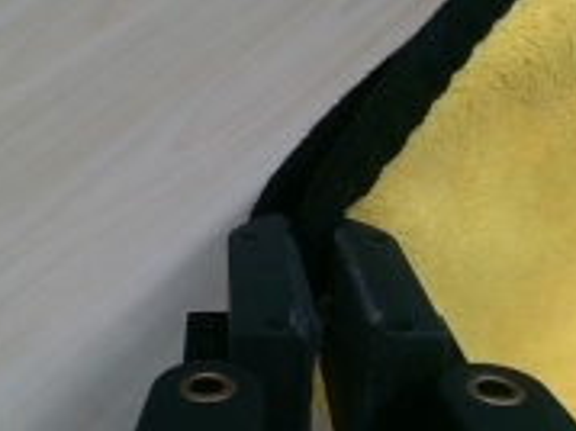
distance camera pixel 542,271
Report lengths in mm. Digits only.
194

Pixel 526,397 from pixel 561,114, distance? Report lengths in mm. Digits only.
122

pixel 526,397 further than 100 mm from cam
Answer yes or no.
No.

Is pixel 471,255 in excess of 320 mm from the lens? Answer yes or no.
No.

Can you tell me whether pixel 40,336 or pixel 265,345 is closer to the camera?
pixel 265,345

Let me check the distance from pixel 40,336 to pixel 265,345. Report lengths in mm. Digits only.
142

